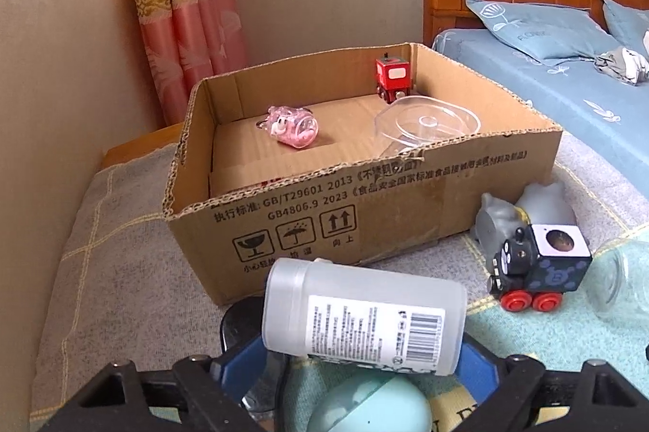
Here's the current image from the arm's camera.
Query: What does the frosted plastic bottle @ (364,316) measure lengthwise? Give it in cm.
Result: 7.8
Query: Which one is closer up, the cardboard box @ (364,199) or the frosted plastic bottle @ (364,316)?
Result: frosted plastic bottle
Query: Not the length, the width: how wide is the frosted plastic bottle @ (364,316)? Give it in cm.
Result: 3.8
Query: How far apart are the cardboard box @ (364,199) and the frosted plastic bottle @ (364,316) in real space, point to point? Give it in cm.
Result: 8.0
